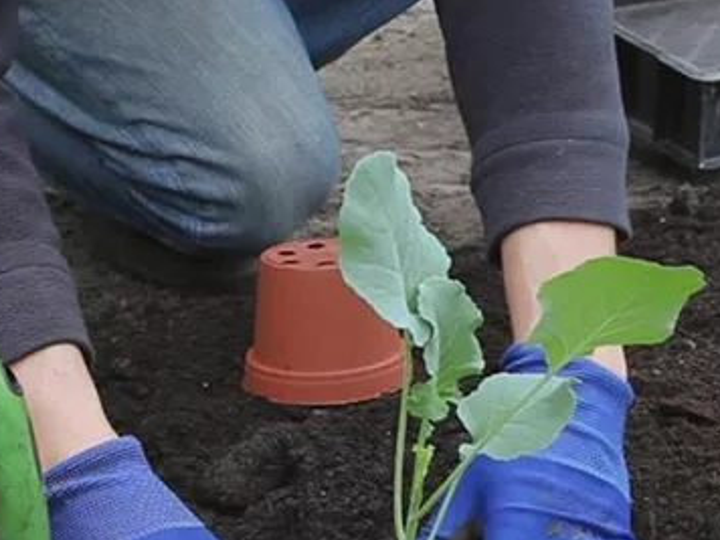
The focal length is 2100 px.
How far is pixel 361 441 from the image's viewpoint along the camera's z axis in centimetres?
205

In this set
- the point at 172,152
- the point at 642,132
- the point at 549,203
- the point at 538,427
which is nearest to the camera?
the point at 538,427

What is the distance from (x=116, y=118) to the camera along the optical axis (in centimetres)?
237

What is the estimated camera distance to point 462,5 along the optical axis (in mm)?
1994

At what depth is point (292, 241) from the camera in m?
2.45

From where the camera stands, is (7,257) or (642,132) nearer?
(7,257)

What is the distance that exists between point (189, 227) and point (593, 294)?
1002mm

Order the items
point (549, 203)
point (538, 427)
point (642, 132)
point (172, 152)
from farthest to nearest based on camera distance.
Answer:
point (642, 132) > point (172, 152) > point (549, 203) > point (538, 427)

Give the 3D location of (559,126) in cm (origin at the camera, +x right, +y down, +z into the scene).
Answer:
(18, -13, 189)

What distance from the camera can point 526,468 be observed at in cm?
167

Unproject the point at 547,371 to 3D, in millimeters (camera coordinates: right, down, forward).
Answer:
(144, 78, 1611)

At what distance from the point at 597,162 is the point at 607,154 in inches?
0.8

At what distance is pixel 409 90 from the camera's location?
10.5 feet

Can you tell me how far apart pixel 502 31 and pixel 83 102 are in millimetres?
626

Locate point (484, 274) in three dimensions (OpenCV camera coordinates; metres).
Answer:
(0.15, 0.00, 2.51)

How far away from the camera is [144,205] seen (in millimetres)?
2406

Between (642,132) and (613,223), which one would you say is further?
(642,132)

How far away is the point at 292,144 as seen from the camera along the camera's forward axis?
7.60ft

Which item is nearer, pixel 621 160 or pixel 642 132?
pixel 621 160

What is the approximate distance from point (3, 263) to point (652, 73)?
1.29 meters

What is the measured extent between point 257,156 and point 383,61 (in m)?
1.03

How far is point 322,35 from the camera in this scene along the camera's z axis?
2.78 meters

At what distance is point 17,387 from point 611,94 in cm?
61
